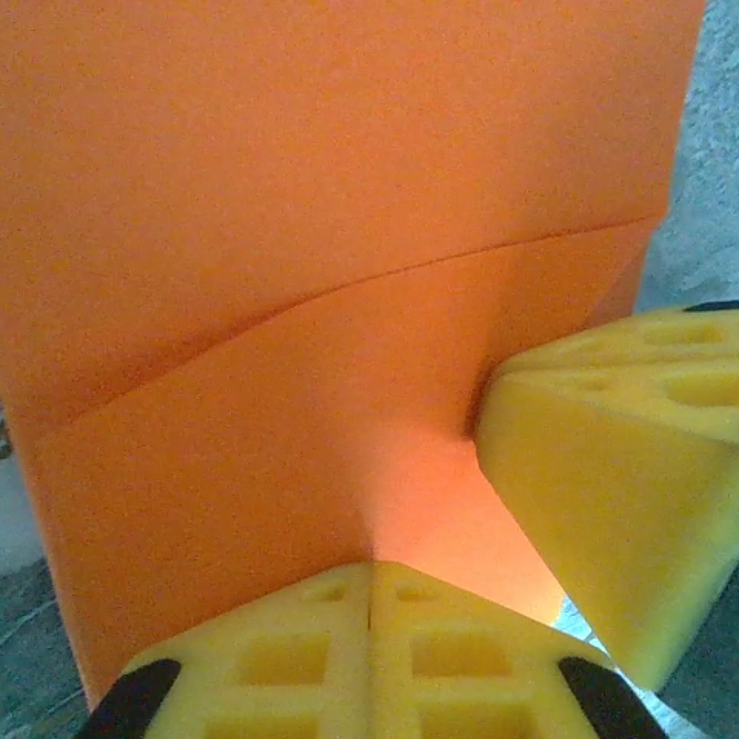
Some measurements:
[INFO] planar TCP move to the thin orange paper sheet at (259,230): left: 11 millimetres / up: 58 millimetres
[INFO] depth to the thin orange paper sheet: 60 millimetres
